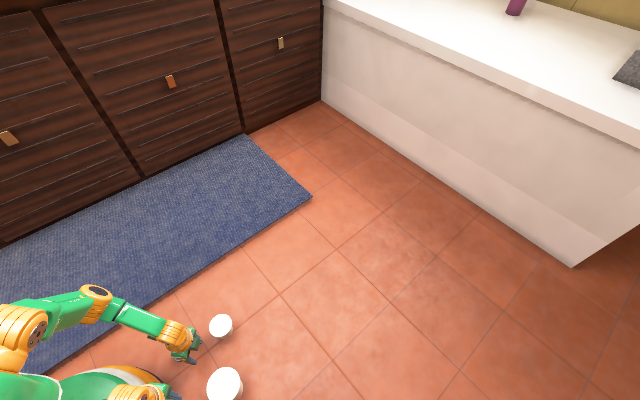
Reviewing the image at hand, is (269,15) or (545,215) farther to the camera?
(269,15)

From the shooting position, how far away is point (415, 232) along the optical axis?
1331 mm

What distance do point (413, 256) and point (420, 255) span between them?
0.102ft

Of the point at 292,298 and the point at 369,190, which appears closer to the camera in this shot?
the point at 292,298

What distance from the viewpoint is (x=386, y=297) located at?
1.144 m

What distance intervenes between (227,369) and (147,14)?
1.206m

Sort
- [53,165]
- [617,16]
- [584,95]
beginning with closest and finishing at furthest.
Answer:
[584,95]
[53,165]
[617,16]

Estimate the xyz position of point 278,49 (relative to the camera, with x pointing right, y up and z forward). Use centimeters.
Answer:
(-20.6, 74.7, 148.1)

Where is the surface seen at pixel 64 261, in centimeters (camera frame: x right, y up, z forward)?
(-100.5, -24.2, 117.3)

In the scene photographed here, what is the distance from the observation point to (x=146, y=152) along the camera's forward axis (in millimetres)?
1346

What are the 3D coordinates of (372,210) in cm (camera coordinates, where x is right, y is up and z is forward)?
(24.7, -4.9, 140.2)

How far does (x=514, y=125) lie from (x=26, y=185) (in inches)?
72.29

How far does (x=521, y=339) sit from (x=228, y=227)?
119.8 centimetres

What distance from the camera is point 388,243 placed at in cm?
129.3

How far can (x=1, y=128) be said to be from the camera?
965 mm

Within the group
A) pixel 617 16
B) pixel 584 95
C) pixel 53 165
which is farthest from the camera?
pixel 617 16

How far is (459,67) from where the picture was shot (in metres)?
1.165

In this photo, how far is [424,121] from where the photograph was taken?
1.420 meters

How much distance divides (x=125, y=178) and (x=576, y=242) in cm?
191.5

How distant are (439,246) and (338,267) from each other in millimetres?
454

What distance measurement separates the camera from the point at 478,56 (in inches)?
43.65

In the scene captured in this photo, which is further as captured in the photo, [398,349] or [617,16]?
[617,16]

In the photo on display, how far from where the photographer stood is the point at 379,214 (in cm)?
138.8
